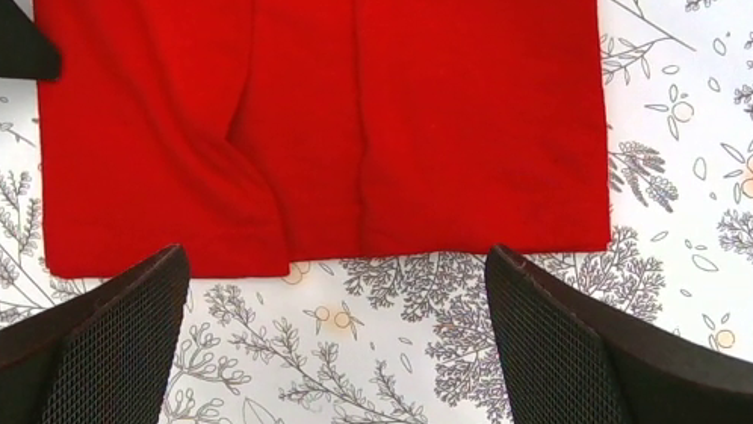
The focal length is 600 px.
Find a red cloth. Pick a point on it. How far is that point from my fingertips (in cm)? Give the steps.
Where the fingertips would meet: pixel (335, 258), depth ≈ 14.9 cm
Red cloth: pixel (321, 20), depth ≈ 24.9 cm
Ahead = object depth − fingertip depth = 24.9 − 14.9 = 10.0 cm
Right of the fingertips ≈ -0.7 cm
Down from the fingertips ≈ -8.7 cm
Distance = √(ahead² + right² + down²) = √(10.0² + (-0.7)² + (-8.7)²) = 13.3 cm
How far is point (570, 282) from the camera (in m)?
0.25
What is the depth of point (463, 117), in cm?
24.4
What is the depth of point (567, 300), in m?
0.10
